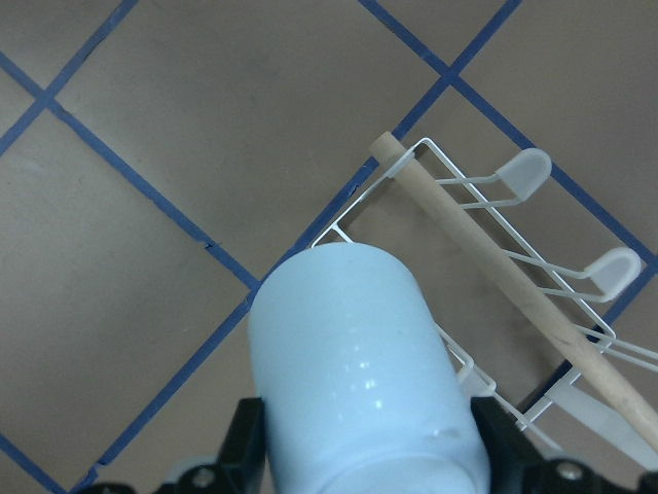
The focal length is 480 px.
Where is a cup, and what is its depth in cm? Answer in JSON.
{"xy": [360, 371], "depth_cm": 14.2}
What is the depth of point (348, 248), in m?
0.184
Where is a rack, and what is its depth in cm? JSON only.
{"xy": [525, 174], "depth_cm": 24.4}
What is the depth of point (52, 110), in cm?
39.5
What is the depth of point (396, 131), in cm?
39.6
